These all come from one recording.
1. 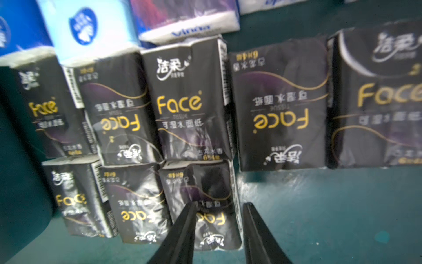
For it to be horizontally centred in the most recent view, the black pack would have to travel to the left.
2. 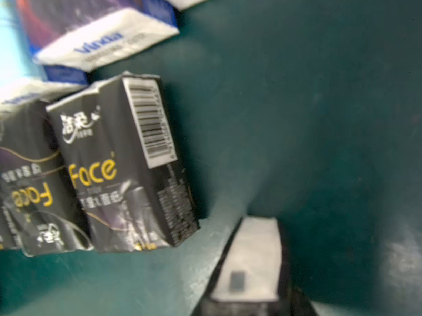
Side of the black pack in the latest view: left.
